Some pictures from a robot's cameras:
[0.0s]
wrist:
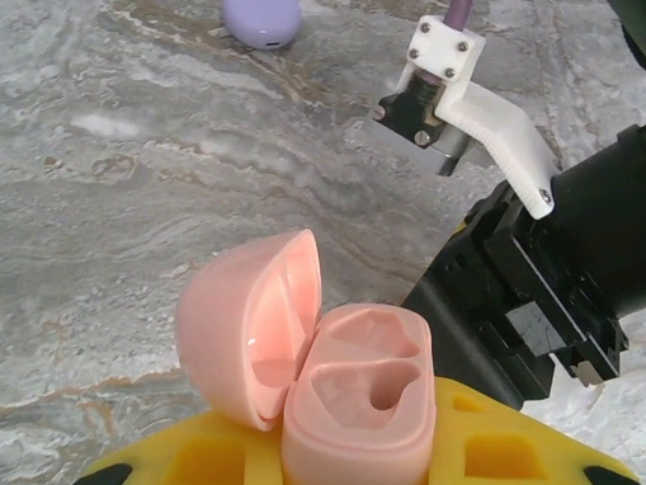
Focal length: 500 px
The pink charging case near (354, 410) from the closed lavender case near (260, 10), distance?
11.4 inches
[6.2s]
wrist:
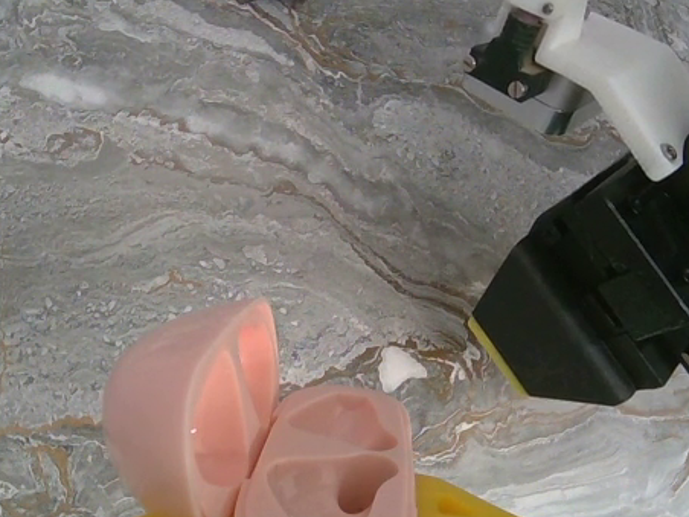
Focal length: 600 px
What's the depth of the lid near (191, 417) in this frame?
2.4 inches
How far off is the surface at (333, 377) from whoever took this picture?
9.4 inches
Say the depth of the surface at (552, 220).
7.4 inches
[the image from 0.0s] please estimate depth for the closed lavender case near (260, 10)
11.9 inches
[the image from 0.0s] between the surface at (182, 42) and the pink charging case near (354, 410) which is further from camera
the surface at (182, 42)
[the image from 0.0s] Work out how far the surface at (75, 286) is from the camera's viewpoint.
9.5 inches
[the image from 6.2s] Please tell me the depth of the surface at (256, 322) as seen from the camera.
3.6 inches
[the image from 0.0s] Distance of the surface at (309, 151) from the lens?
11.8 inches
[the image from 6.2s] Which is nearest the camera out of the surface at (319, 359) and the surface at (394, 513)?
the surface at (394, 513)
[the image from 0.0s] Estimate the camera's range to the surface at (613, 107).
15.3 inches
